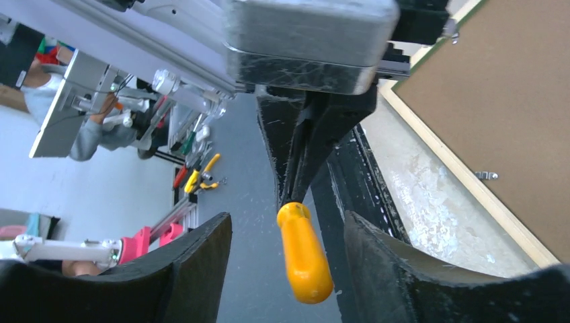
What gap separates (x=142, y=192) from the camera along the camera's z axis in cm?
259.5

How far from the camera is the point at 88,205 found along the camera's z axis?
228.6 cm

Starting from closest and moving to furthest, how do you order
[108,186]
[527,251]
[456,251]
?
[527,251] → [456,251] → [108,186]

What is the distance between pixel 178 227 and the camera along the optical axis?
85.1cm

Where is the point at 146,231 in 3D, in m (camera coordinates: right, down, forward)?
(-0.470, 0.217, 0.951)

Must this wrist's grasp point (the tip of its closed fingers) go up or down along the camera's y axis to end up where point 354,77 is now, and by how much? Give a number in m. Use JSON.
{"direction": "up", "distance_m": 0.050}

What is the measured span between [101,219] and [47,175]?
53.9cm

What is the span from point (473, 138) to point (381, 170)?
125 millimetres

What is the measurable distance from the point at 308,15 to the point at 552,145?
33.0 centimetres

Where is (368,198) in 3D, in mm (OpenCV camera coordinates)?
(114, 48, 427)

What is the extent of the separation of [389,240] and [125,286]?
0.080 meters

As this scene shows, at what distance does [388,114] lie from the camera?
0.442m

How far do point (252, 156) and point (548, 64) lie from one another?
0.535 meters

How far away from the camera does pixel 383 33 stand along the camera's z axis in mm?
70

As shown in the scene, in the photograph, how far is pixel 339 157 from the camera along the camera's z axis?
1.611 ft

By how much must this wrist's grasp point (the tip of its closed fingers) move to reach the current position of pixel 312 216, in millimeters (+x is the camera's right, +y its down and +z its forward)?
(39, 59, 343)

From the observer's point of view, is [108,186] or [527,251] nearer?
[527,251]

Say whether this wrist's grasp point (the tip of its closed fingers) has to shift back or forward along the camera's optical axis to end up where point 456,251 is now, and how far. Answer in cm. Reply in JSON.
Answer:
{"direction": "forward", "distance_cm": 17.4}

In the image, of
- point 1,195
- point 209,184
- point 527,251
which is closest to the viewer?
point 527,251

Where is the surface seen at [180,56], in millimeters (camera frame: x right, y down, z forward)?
(-286, -283, 756)

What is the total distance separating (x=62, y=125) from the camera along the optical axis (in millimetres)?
1049

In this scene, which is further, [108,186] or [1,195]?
[108,186]

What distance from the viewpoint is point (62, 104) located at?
39.97 inches

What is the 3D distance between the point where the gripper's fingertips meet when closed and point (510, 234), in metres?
0.261

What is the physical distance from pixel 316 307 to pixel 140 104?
5.529 ft

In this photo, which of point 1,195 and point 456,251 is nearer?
point 456,251

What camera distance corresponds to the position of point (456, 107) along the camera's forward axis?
0.360 m
